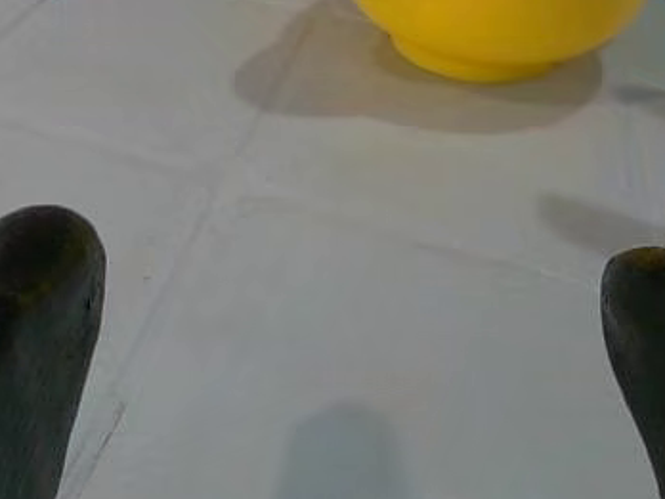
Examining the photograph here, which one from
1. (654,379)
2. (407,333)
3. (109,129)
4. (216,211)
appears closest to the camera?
(654,379)

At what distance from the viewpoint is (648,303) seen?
0.092 meters

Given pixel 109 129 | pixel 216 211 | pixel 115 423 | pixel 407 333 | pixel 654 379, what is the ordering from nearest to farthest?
pixel 654 379 → pixel 115 423 → pixel 407 333 → pixel 216 211 → pixel 109 129

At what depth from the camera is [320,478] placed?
14.6 cm

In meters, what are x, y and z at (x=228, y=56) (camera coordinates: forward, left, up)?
(0.262, 0.035, 0.066)

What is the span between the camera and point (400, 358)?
0.549 ft

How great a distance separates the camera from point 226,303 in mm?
177

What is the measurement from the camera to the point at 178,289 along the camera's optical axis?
0.179 metres

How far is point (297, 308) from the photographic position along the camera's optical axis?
17.7 centimetres

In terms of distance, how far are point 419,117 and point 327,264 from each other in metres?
0.073

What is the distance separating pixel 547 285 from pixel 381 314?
0.041 m

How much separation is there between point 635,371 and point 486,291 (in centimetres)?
8.8

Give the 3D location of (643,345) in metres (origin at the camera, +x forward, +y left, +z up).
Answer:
(0.093, -0.036, -0.011)

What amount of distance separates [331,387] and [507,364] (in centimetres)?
3.8

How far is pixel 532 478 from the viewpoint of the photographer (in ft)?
0.484

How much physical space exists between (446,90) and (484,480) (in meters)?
0.140

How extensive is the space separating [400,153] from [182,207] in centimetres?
6.5

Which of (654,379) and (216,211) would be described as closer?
(654,379)

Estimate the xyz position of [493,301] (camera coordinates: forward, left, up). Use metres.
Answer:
(0.181, -0.037, -0.012)

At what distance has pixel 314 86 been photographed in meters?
0.250

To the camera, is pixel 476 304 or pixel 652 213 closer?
pixel 476 304

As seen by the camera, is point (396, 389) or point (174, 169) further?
point (174, 169)

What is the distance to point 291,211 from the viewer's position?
202mm
